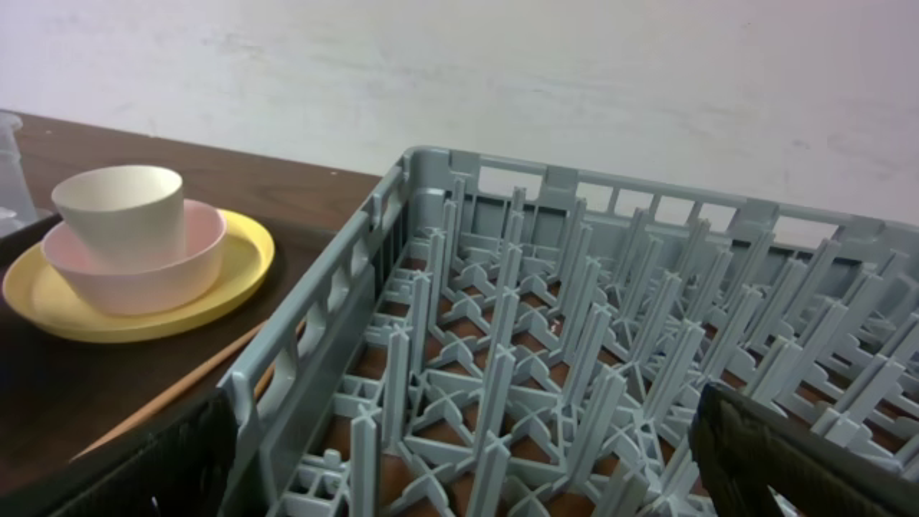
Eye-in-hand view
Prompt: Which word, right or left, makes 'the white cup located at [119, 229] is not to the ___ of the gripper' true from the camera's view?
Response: right

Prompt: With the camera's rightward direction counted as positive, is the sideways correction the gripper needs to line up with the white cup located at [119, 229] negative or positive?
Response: negative

